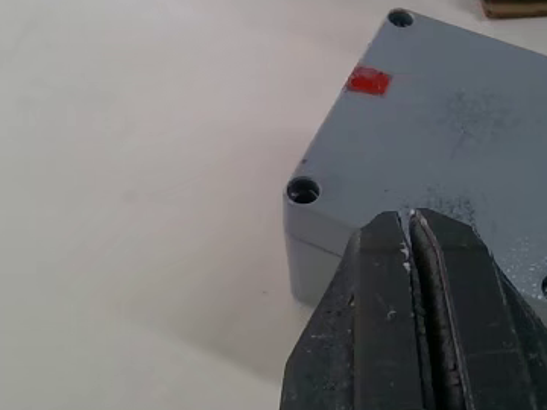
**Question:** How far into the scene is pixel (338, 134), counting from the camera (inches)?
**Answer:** Maybe 5.3 in.

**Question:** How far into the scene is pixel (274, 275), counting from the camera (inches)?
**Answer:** Maybe 6.6 in.

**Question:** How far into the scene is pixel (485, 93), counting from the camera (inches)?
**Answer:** Maybe 5.5 in.

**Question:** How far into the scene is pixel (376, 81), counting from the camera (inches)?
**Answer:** Maybe 5.6 in.

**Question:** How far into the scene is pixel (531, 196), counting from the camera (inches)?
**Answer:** Maybe 4.9 in.

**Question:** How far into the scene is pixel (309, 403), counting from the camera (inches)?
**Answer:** Maybe 2.4 in.

